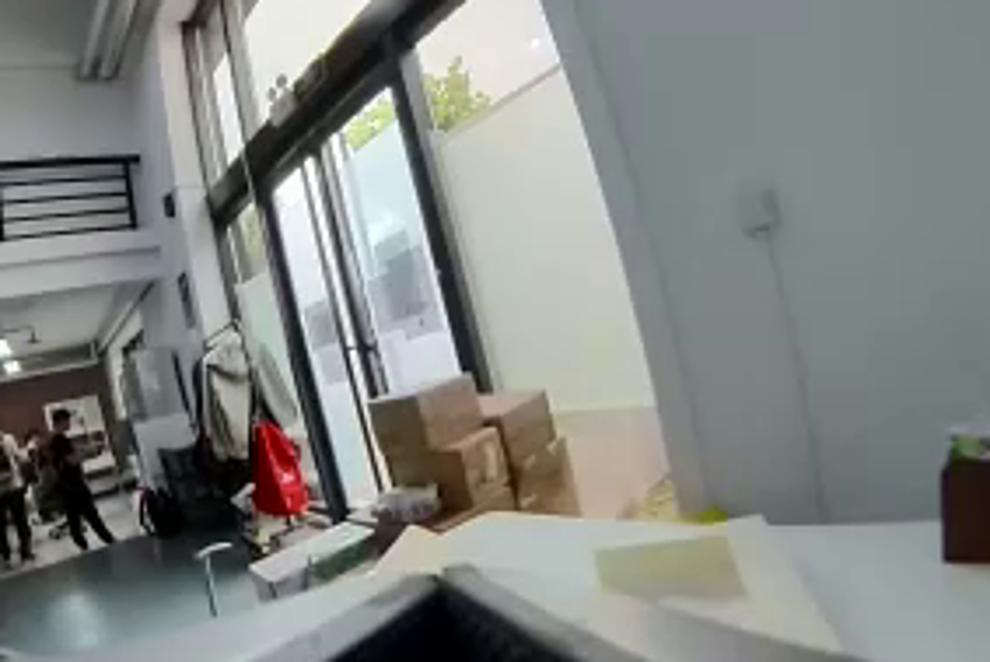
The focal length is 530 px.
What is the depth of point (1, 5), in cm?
398.5
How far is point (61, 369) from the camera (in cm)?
488.9
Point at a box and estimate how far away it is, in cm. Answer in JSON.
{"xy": [432, 418], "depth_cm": 144.1}
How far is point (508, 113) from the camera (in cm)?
198.2
